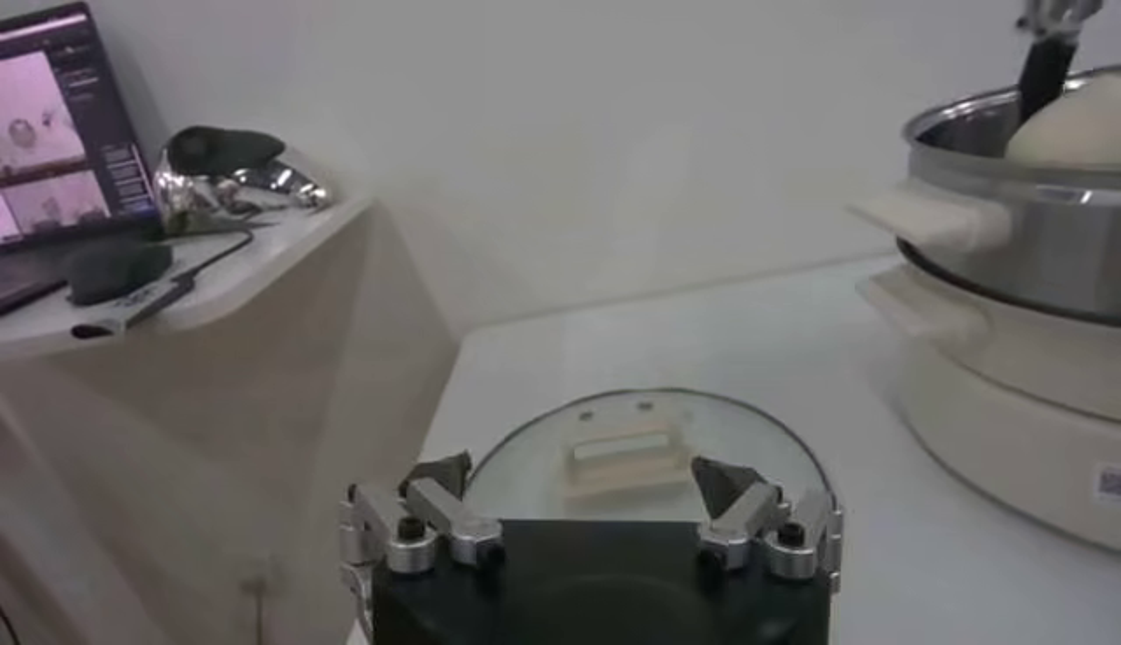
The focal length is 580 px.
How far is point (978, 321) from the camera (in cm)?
32.0
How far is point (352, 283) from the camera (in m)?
0.762
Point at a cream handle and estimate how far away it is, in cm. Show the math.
Position in the image: (948, 219)
Edge pixels: (870, 200), (1010, 239)
Apparent size = √((1010 − 870)² + (239 − 200)²) = 145 px
Actual size ≈ 7.5 cm
Depth = focal length × actual size ÷ apparent size = 580 × 7.5 ÷ 145 = 30.0 cm
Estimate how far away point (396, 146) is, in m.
0.682
